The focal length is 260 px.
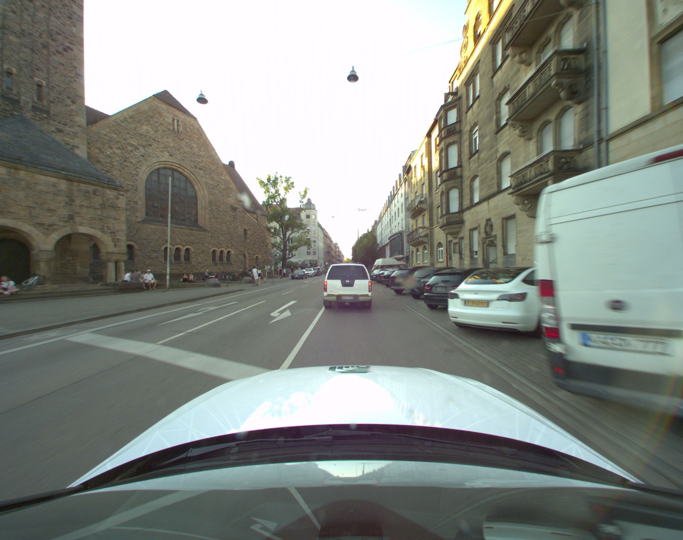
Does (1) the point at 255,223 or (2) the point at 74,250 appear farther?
(1) the point at 255,223

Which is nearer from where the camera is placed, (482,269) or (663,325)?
(663,325)

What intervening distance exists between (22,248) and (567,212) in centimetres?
2790

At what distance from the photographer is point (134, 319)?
8348mm

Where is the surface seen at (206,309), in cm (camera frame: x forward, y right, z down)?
(1006, -550, 158)

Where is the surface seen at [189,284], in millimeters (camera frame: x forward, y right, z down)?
(20139, -12353, 1239)

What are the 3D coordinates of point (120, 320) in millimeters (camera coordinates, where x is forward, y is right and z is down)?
(8198, -7249, 1654)

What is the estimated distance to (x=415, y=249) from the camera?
34.0 m

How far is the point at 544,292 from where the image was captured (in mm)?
2770

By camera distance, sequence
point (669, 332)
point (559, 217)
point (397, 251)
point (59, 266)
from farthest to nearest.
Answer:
point (397, 251) > point (59, 266) > point (559, 217) > point (669, 332)

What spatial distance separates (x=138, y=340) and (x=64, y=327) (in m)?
4.16

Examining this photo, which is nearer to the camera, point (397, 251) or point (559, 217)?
point (559, 217)

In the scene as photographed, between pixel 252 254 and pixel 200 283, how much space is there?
12266 millimetres

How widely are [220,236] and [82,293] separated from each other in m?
18.2

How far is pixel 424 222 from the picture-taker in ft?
99.8

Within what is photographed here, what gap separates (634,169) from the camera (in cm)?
224

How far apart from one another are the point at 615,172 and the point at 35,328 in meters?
12.2

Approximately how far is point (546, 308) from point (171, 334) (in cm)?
717

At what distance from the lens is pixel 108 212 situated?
52.6ft

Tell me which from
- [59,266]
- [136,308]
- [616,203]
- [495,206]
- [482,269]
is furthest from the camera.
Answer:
[59,266]

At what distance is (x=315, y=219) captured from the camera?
75.9 meters

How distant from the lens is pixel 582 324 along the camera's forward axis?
2492 mm

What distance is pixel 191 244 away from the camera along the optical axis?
28018mm
